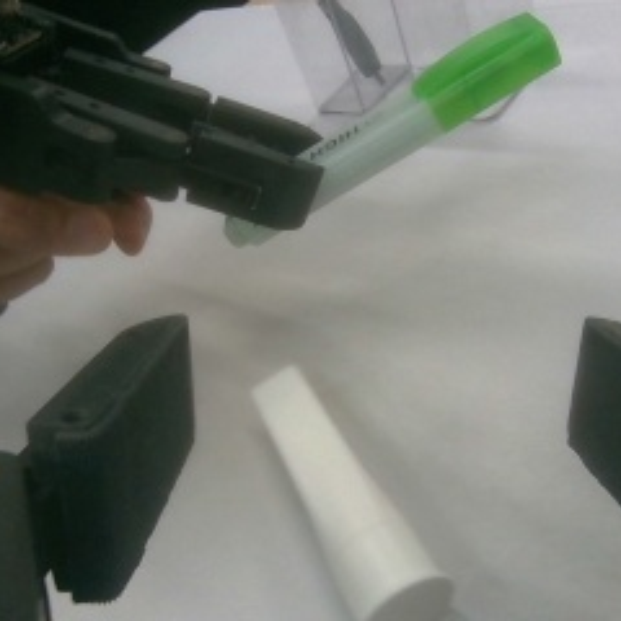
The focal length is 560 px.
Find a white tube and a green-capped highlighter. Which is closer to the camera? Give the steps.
White tube: pixel (394, 588), depth ≈ 12.9 cm
Green-capped highlighter: pixel (508, 55), depth ≈ 16.7 cm
Comparison: 12.9 < 16.7
Closer to the camera: white tube
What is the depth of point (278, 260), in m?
0.27
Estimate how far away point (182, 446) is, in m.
0.09
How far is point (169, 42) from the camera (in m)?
0.59
